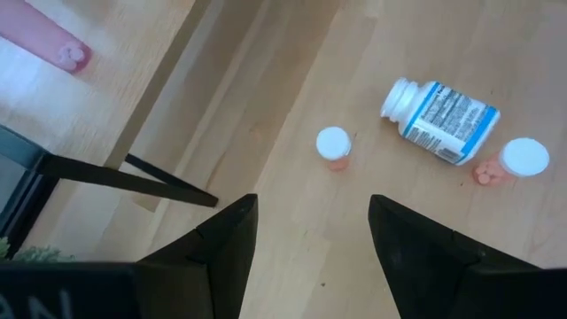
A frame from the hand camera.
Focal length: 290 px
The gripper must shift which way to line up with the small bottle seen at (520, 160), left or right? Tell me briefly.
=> Hmm, right.
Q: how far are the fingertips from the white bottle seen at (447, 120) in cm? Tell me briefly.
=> 17.8 centimetres, roughly.
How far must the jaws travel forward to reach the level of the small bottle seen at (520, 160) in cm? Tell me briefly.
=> Around 8.4 centimetres forward.
